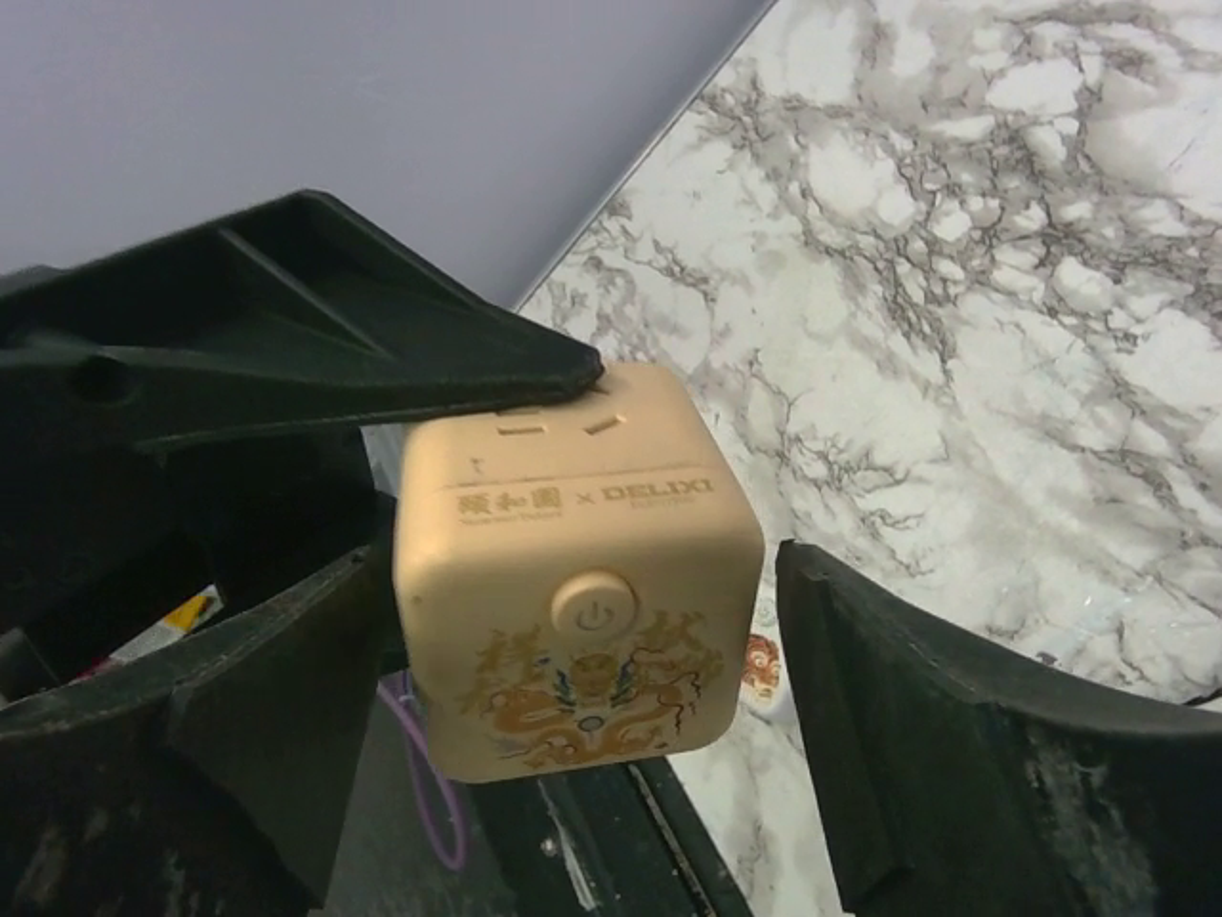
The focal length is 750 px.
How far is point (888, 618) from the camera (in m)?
0.11
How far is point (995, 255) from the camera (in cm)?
44.3
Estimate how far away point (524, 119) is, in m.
0.66
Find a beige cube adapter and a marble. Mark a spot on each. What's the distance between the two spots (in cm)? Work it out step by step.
Beige cube adapter: at (579, 539), depth ~ 11.0 cm
Marble: at (919, 249), depth ~ 47.6 cm
Difference in the image plane ~ 24.8 cm
Depth difference = 47.6 - 11.0 = 36.6 cm
Straight-line distance = sqrt(difference in the image plane**2 + depth difference**2) = sqrt(24.8**2 + 36.6**2) = 44.2 cm
